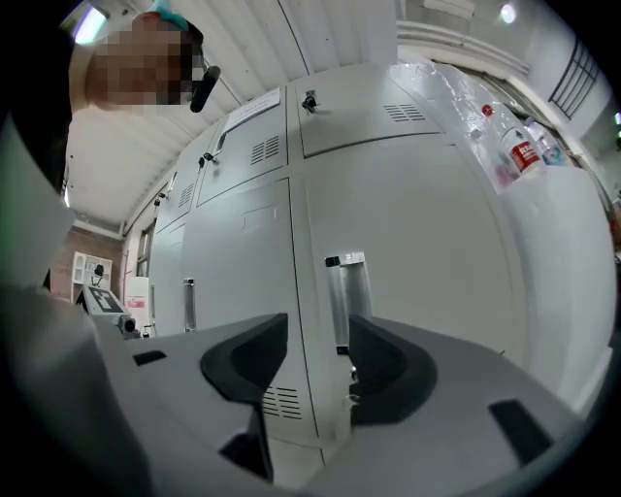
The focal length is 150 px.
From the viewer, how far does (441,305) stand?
0.413ft

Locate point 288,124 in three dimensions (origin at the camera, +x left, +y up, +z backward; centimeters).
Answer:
(5.3, 26.9, -26.7)

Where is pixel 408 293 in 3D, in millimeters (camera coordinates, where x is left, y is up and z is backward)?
(-106, -52, -141)

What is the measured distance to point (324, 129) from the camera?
23.2 centimetres

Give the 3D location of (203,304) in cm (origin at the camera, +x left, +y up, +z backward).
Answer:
(20.3, -10.7, -22.5)

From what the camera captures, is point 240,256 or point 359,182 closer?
point 359,182

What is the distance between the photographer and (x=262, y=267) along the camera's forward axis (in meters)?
0.20

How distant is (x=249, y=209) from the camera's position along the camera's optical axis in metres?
0.23

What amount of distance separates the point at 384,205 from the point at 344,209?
51 mm

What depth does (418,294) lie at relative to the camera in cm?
13.7

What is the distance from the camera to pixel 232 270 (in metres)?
0.22

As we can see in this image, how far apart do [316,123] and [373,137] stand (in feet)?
0.39

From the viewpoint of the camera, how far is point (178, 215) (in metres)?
0.33

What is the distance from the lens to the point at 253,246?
8.46 inches

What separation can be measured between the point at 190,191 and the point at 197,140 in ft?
1.15

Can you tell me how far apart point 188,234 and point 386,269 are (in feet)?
1.32

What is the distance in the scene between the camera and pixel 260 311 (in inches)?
7.44

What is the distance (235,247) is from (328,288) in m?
0.17

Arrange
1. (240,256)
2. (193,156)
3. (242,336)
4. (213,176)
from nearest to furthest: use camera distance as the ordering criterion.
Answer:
(242,336)
(240,256)
(213,176)
(193,156)

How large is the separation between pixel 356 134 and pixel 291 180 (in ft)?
0.45

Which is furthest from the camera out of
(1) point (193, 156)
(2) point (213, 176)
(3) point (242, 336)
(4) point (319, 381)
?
(1) point (193, 156)

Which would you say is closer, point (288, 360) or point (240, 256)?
point (288, 360)

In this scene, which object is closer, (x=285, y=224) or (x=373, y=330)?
(x=373, y=330)
